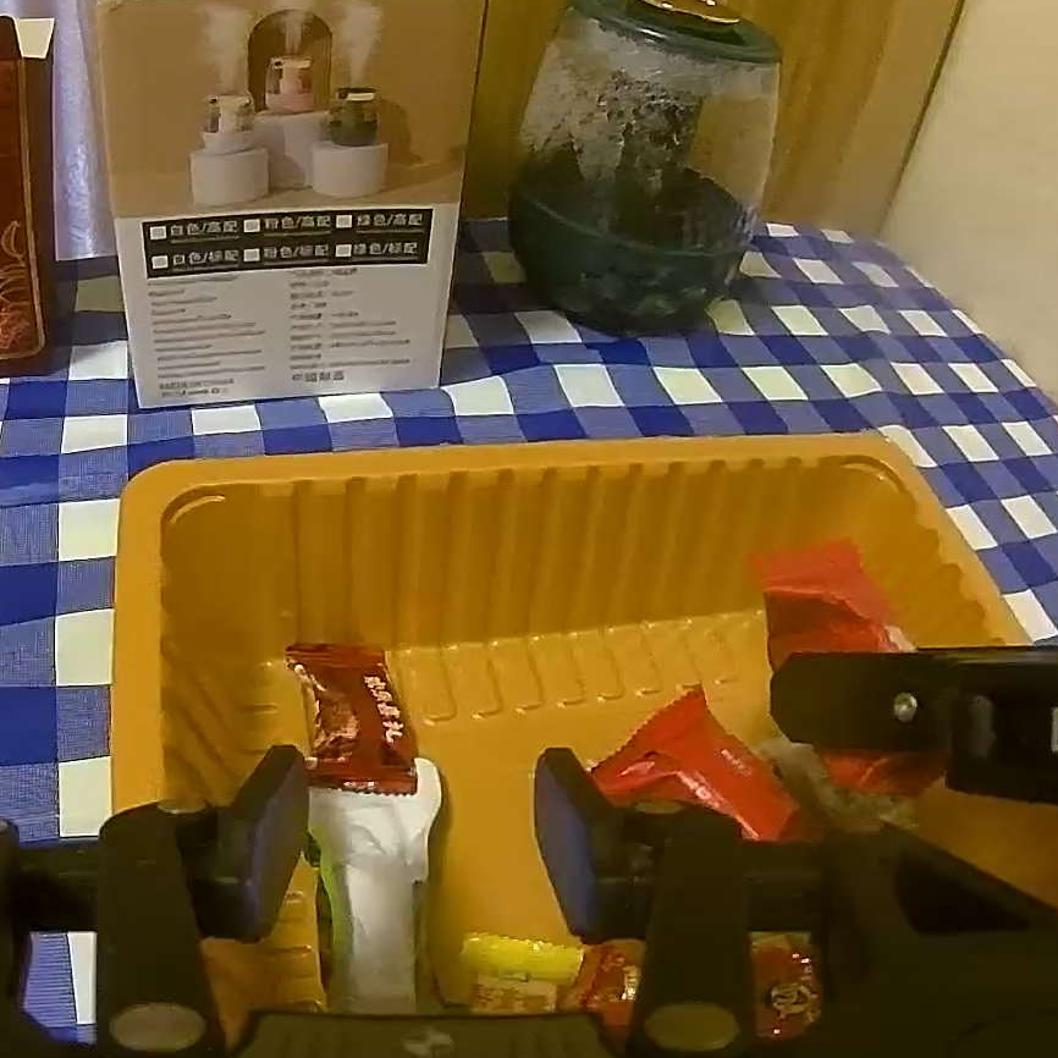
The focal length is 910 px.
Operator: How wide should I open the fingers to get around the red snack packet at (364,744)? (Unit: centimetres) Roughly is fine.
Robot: 3 cm
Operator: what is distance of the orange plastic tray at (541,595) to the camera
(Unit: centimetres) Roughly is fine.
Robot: 30 cm
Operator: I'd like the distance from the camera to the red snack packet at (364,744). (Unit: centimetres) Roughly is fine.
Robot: 26 cm
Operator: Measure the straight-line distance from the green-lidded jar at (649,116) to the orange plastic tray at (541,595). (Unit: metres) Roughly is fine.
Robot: 0.22 m
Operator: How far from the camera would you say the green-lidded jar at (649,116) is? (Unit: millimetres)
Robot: 358 mm
